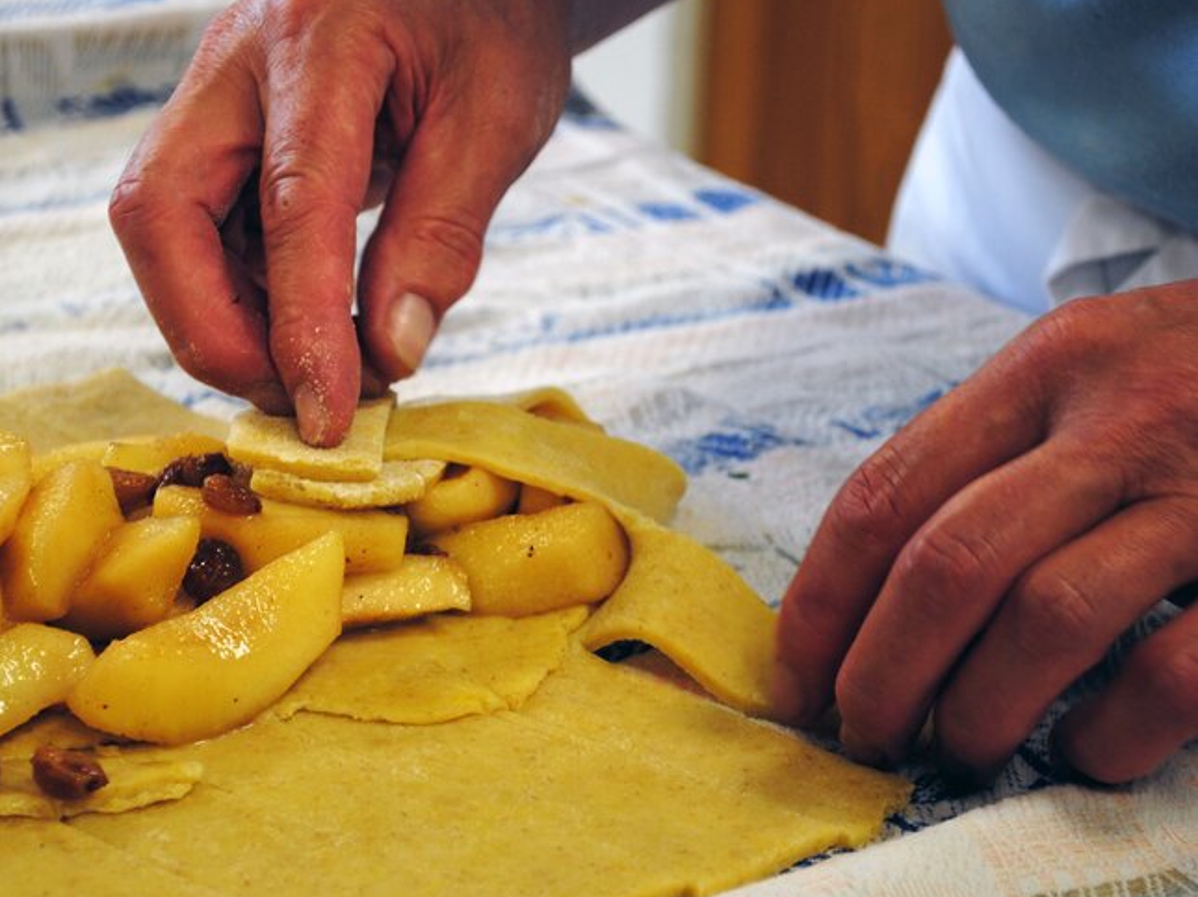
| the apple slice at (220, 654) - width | 2.4cm |
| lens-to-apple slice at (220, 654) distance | 48.0cm |
